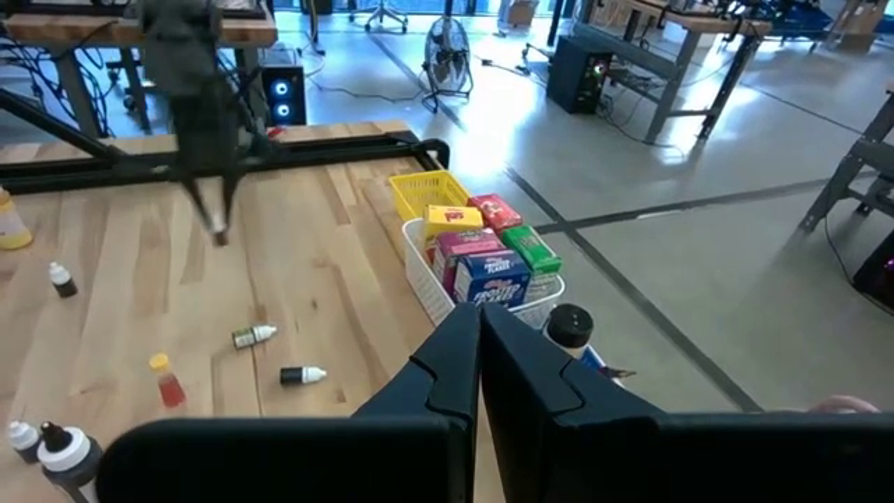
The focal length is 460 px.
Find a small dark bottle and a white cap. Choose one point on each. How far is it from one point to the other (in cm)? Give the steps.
Small dark bottle: pixel (60, 277), depth ≈ 54.0 cm
White cap: pixel (23, 433), depth ≈ 38.9 cm
Difference across the image ≈ 15.9 cm
Depth difference = 54.0 − 38.9 = 15.1 cm
Distance = √(difference across the image² + depth difference²) = √(15.9² + 15.1²) = 21.9 cm
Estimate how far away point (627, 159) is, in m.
2.988
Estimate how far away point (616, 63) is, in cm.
344.1
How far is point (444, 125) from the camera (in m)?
3.139
